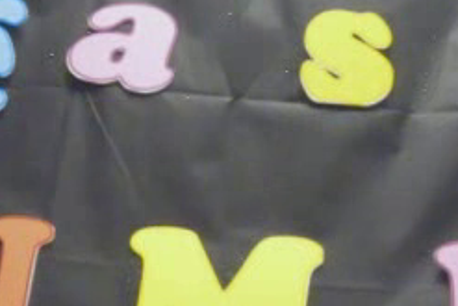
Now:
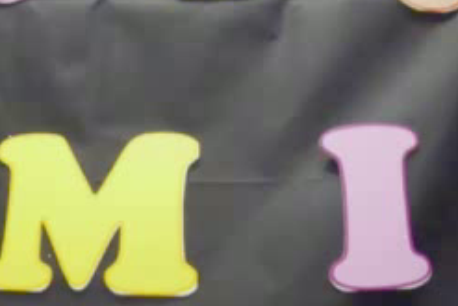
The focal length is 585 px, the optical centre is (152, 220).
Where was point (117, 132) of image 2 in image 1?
[247, 233]
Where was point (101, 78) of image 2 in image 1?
[232, 178]
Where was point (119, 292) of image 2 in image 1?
out of view
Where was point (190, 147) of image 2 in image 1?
[315, 252]
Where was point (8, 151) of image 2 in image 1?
[141, 241]
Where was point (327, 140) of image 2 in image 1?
[440, 253]
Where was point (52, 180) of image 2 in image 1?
[183, 274]
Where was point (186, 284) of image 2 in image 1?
out of view
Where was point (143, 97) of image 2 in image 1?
[272, 200]
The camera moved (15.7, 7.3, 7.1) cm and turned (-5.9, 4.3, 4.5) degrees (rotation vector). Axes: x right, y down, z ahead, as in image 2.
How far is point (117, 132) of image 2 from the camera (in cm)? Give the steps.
In image 1: (247, 233)
Lens distortion: too large to triangulate
Depth by eye ≈ 101.1 cm
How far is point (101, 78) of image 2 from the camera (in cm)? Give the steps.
In image 1: (232, 178)
Lens distortion: too large to triangulate
Depth by eye ≈ 103.1 cm
